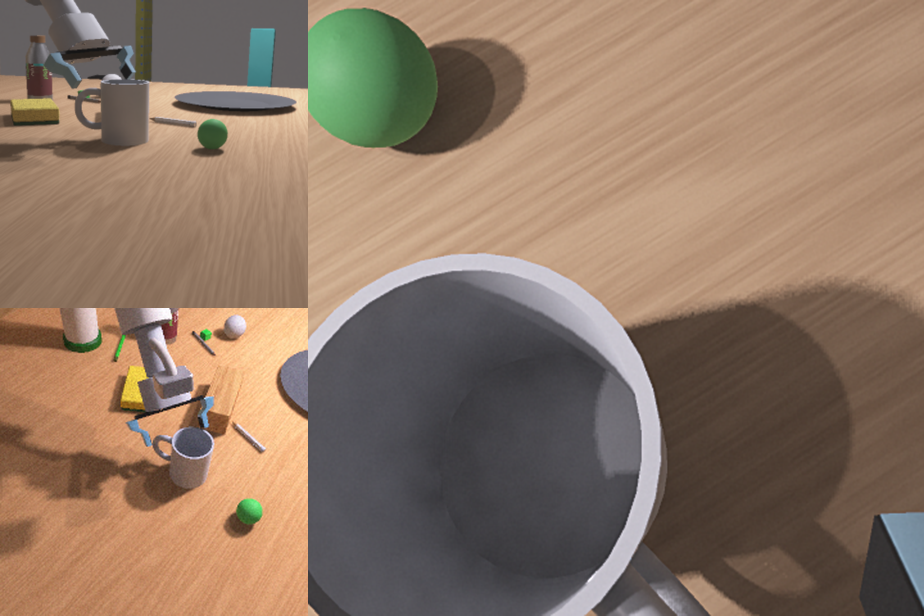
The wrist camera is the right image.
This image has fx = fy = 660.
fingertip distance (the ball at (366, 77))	6 inches
